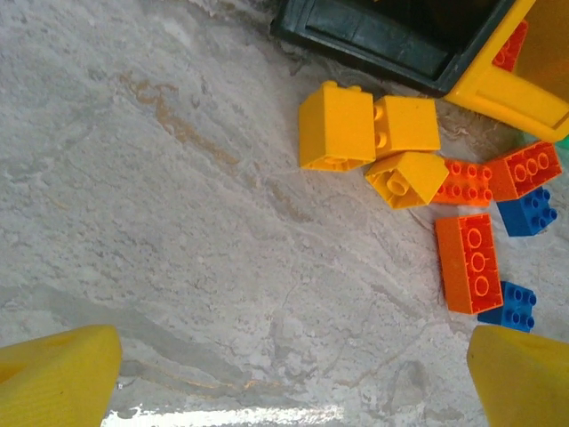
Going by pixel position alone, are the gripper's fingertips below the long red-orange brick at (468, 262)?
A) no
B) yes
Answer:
B
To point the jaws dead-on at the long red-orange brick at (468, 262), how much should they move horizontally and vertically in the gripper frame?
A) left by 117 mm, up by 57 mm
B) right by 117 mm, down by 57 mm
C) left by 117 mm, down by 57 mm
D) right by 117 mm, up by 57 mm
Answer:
B
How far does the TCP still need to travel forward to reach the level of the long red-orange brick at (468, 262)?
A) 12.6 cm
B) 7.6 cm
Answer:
A
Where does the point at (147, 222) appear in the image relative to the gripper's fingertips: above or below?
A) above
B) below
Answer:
A
